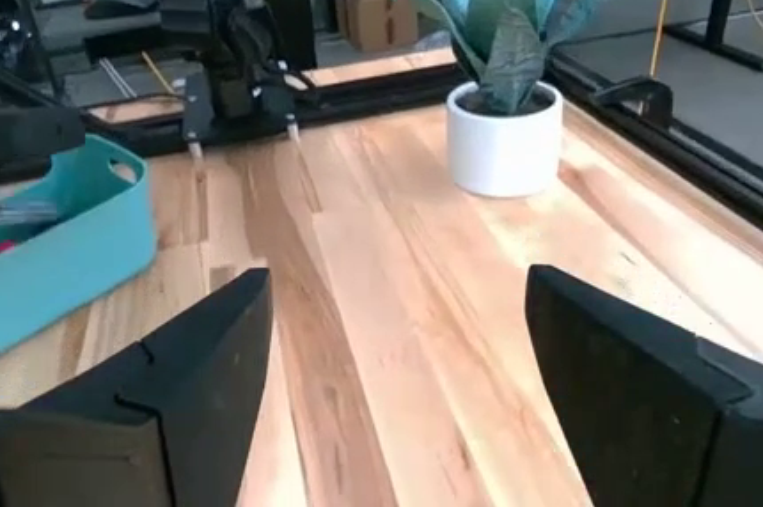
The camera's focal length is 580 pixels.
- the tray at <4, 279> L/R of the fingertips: Left.
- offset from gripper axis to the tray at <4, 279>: Left by 0.230 m, down by 0.123 m.
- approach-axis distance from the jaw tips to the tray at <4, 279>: 0.220 m.
